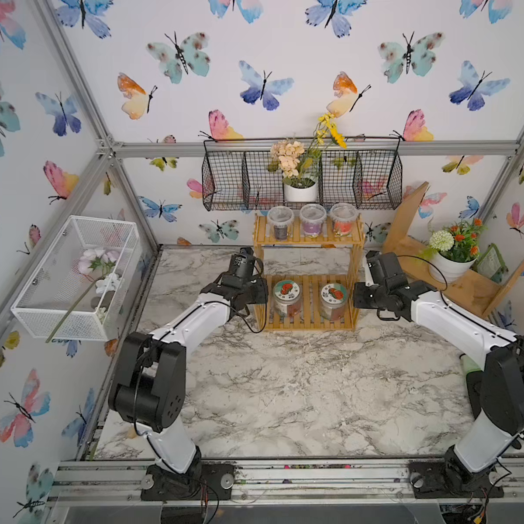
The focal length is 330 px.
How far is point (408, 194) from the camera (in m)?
1.08
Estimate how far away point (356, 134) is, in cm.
95.4
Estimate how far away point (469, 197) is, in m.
1.11
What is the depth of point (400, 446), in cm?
80.7
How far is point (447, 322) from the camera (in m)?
0.57
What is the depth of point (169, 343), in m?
0.49
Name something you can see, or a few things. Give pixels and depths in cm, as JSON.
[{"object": "white pot orange flowers", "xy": [452, 254], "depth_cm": 97.3}, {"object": "green seed packet", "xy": [492, 265], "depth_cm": 111.9}, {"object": "pink artificial flower stem", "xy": [95, 263], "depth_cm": 75.8}, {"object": "white pot beige flowers", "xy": [300, 166], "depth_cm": 88.3}]
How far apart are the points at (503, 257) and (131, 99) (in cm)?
120.6
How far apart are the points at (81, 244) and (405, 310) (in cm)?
77.3
